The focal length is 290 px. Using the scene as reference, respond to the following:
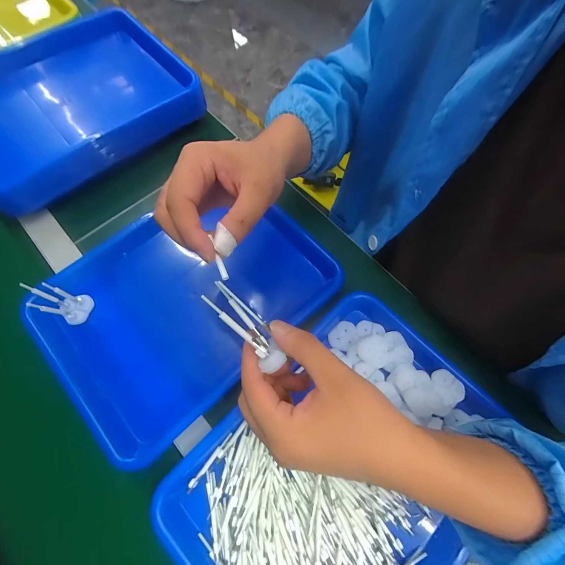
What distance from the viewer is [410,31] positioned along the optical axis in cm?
24.0

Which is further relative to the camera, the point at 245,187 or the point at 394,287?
the point at 394,287

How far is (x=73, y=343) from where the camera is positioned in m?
0.347

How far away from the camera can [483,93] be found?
19.3 centimetres

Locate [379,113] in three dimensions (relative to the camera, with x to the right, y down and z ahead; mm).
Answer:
(105, -183, 311)

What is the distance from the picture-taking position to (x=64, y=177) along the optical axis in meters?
0.392

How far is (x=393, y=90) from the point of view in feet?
0.921

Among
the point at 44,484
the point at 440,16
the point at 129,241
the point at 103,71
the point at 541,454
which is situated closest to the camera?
the point at 541,454

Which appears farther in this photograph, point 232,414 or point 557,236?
point 232,414

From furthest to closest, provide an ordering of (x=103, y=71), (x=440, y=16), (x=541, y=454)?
(x=103, y=71), (x=440, y=16), (x=541, y=454)

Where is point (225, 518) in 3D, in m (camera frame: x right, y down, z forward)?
(-0.055, 0.226, 0.275)

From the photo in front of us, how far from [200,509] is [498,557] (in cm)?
26.0

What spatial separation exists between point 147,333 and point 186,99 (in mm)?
343

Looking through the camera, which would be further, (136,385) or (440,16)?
(136,385)

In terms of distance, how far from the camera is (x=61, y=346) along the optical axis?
1.118 ft

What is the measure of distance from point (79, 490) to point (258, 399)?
0.698 m

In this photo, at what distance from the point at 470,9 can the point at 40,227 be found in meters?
0.516

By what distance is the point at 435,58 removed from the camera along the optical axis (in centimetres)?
23.2

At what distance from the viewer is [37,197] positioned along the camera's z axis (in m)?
0.384

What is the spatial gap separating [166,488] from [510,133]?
0.424 metres

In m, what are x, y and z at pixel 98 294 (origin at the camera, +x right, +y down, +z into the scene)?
(-0.239, 0.016, 0.372)

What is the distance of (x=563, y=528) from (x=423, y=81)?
0.332 metres

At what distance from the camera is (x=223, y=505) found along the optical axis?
0.926 feet
